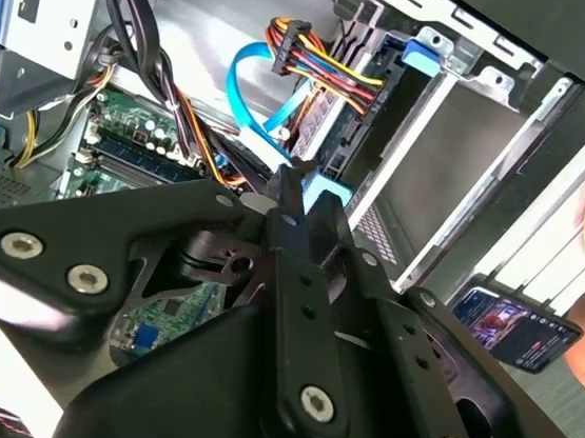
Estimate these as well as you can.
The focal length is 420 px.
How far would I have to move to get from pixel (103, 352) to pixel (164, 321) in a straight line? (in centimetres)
About 39.2 centimetres

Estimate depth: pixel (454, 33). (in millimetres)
About 183 millimetres

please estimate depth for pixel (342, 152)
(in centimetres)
About 21.4 centimetres

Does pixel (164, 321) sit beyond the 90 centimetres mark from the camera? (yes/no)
No

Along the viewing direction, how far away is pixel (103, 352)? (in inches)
About 2.8 inches

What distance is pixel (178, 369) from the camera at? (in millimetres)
About 66 millimetres

